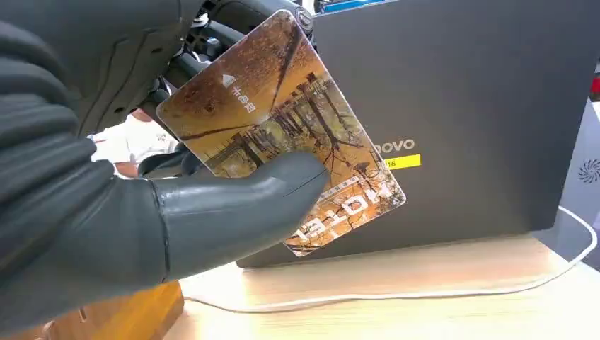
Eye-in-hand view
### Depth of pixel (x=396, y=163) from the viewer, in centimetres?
Depth: 33.1 cm.

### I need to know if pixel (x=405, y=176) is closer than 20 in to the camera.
yes

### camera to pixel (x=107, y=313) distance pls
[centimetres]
I'd say 27.4 cm.

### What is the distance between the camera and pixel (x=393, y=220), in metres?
0.369 m, roughly.

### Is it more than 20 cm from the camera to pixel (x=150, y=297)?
yes

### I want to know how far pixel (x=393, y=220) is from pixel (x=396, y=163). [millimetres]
Around 78 mm.

